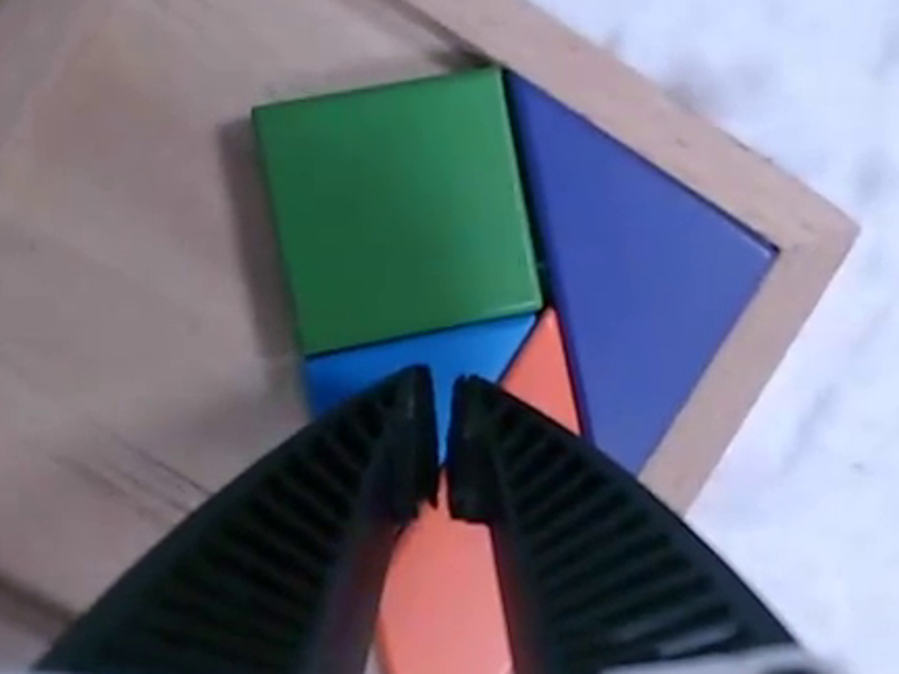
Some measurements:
[request] Would you mind estimating how wide the green square is?
[reply] The span of the green square from edge to edge is 0.035 metres.
